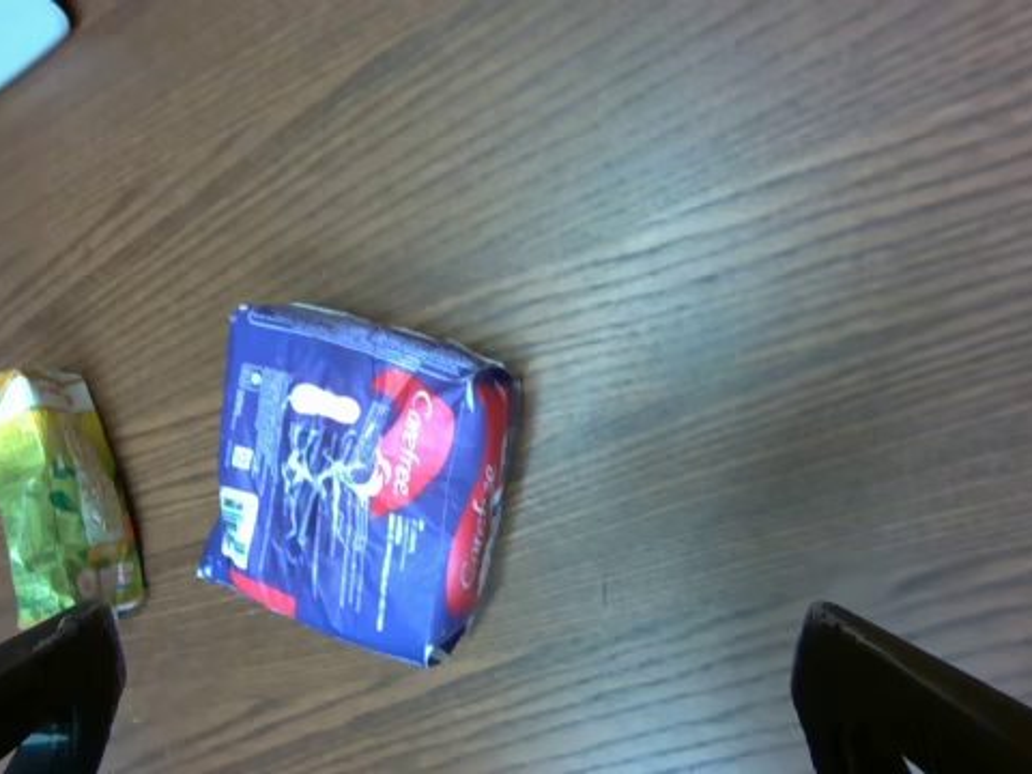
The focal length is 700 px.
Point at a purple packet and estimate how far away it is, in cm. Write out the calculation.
Position in the image: (370, 409)
Opposite edges: (314, 626), (388, 327)
Size in pixels = √((388 - 314)² + (626 - 327)²) = 308 px
True size ≈ 12.6 cm
Distance = focal length × true size / size in pixels = 700 × 12.6 / 308 = 28.6 cm
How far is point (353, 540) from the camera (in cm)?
27.5
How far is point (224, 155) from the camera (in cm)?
35.7
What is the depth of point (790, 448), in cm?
27.8
